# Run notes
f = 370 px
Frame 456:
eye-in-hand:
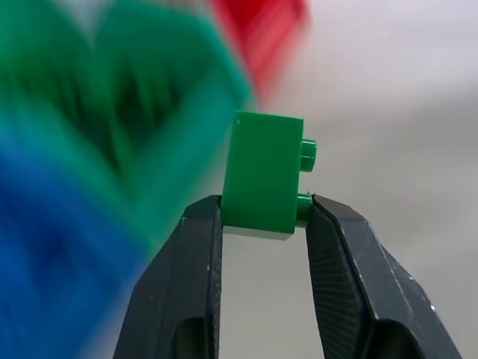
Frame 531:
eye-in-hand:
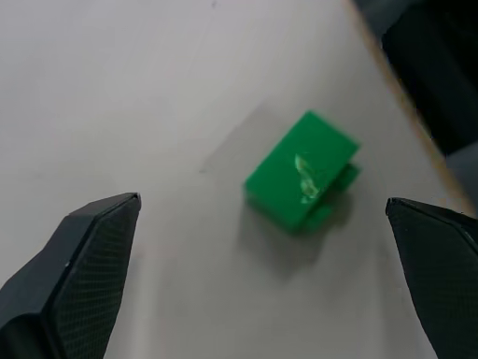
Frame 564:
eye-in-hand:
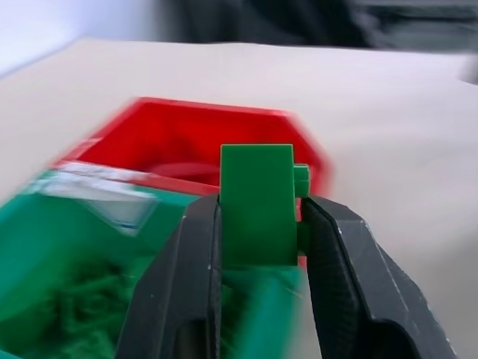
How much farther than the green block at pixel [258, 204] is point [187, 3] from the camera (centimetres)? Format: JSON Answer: {"estimate_cm": 83.8}
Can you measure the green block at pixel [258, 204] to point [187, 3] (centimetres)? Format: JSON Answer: {"estimate_cm": 96.1}
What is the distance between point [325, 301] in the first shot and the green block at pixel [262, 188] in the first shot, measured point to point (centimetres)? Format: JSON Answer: {"estimate_cm": 3.1}
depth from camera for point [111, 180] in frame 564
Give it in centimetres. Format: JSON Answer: {"estimate_cm": 23.7}
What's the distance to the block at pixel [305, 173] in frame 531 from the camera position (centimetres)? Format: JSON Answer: {"estimate_cm": 10.5}
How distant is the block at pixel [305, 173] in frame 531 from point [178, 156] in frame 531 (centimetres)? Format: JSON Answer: {"estimate_cm": 4.7}
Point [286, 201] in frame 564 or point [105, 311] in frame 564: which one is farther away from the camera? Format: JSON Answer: {"estimate": "point [105, 311] in frame 564"}
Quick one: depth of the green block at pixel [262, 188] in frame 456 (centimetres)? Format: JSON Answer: {"estimate_cm": 9.2}
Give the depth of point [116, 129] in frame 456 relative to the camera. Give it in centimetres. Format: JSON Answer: {"estimate_cm": 19.9}
